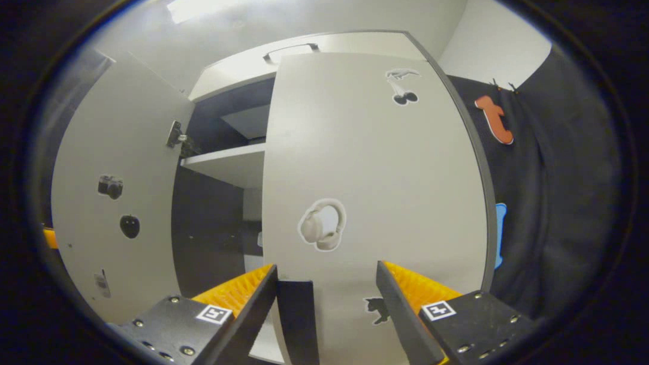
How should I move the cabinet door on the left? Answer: Swing it gently on its hinge.
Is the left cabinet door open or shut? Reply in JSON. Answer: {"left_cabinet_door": "open"}
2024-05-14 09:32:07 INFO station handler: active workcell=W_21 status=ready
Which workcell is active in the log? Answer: W_21
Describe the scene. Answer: A wide-angle view shows a pale cabinet with several stickers on its doors and a shelf inside. Two dark gripper fingers with yellow-orange inner pads reach in from the bottom. Dark fabric hangs on the right, with an orange-red shape and a blue shape against it.
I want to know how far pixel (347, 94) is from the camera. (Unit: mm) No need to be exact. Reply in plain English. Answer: I'd estimate 218mm.
